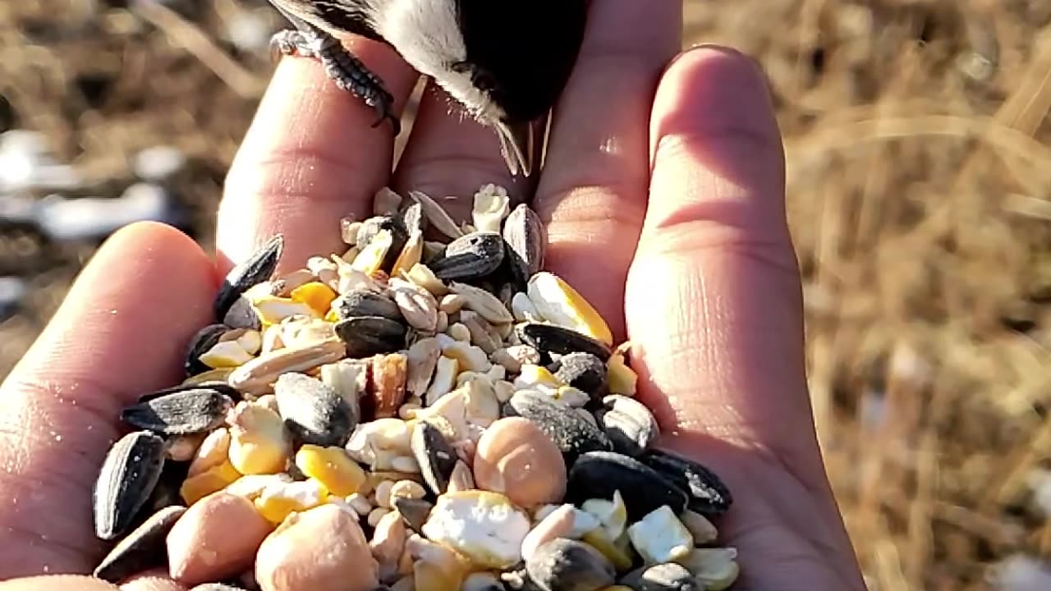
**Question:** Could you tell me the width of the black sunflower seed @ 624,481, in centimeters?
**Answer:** 0.6 cm.

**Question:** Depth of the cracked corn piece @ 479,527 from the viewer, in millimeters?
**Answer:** 200 mm.

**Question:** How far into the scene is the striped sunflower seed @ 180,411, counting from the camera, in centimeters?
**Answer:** 21.3 cm.

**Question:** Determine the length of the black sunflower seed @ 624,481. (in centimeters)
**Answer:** 1.1 cm.

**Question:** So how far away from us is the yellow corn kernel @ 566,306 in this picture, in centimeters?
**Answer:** 22.7 cm.

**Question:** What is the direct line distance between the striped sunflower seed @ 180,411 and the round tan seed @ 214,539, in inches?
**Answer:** 0.8 in.

